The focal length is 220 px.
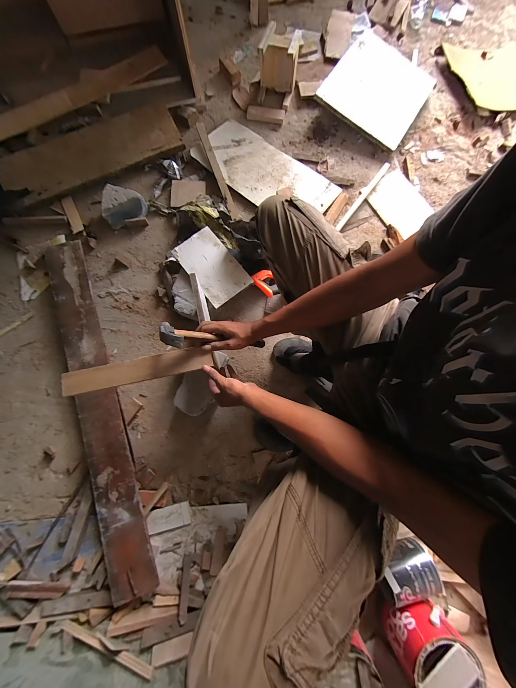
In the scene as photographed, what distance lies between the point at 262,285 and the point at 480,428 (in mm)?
607

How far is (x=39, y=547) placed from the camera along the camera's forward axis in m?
0.627

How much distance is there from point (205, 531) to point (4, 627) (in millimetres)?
543

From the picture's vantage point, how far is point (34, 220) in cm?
80.3

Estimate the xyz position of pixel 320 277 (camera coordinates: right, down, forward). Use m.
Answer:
(0.129, -0.136, 0.461)

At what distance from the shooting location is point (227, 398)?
49.7cm

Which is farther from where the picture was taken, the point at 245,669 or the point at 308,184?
the point at 308,184

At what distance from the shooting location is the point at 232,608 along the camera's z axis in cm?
26.0

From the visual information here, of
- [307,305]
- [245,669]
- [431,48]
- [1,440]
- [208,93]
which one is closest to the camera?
[245,669]

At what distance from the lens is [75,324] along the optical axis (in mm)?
714

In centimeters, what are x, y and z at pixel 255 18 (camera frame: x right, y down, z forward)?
(-1.3, -144.8, 100.2)

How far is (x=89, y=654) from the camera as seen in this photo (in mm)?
545

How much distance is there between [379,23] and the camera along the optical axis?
41.38 inches

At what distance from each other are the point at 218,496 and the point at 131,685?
39.7cm

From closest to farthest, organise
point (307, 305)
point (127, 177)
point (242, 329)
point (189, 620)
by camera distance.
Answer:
point (307, 305) < point (242, 329) < point (189, 620) < point (127, 177)

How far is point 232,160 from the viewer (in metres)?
0.871

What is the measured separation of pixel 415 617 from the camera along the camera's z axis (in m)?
0.529

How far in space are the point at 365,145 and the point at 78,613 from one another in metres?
1.759

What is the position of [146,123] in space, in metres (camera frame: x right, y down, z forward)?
(-0.417, -0.826, 0.841)

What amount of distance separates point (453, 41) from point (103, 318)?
200.8 centimetres

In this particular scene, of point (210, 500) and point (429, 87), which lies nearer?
point (210, 500)

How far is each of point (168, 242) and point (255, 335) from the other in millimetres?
565
